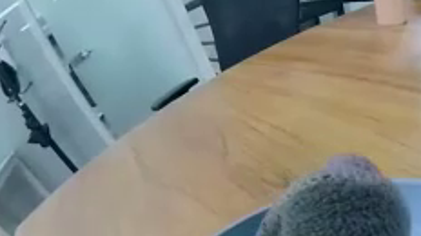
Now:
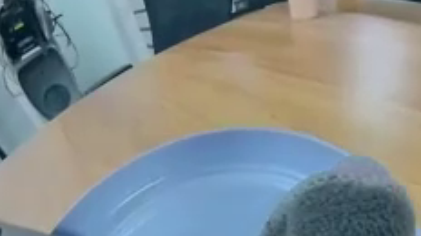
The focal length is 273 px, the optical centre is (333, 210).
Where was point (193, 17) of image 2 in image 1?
[258, 29]
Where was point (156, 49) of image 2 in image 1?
[223, 64]
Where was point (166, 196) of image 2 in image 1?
out of view
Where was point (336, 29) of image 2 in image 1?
out of view
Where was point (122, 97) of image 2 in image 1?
[197, 114]
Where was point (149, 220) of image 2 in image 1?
out of view
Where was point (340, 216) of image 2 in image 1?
moved
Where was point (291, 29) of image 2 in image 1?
[381, 37]
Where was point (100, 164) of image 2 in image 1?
[180, 199]
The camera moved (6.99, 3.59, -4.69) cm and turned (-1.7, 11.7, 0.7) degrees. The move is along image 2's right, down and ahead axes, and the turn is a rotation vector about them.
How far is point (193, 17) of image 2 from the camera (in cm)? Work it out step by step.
Same point in image 1: (258, 29)
Lens distortion: too large to triangulate
Depth by eye ~ 91.8 cm
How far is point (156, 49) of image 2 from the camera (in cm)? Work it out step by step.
Same point in image 1: (223, 64)
Lens distortion: too large to triangulate
Depth by eye ~ 103.2 cm
